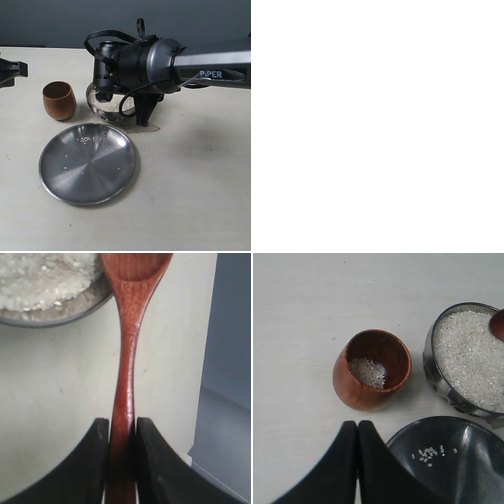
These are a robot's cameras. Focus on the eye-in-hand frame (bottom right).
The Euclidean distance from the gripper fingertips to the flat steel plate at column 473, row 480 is 24cm.
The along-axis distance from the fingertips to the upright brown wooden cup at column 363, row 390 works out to 12cm.
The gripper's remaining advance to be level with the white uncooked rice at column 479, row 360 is 19cm.
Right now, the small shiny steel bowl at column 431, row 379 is 20cm from the gripper tips.
